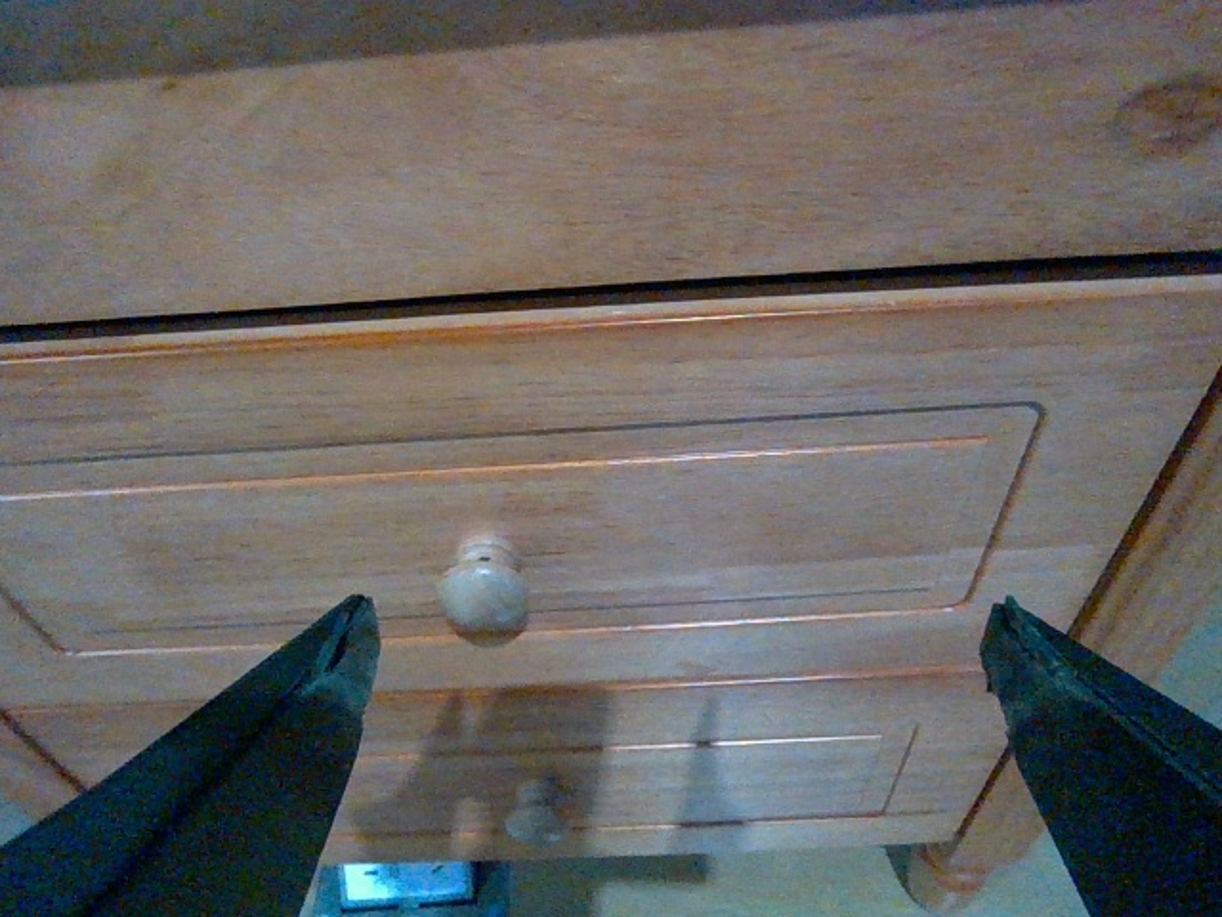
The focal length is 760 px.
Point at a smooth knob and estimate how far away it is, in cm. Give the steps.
Position in the image: (482, 595)
Endpoints: (484, 533), (484, 635)
Size in pixels = 635 - 533 = 102 px
Physical size ≈ 2.7 cm
Distance = focal length * physical size / size in pixels = 760 * 2.7 / 102 = 20.1 cm
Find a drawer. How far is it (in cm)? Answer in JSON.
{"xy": [764, 518], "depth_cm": 20.0}
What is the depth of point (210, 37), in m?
0.128
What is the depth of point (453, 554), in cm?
20.7
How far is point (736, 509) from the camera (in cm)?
19.8
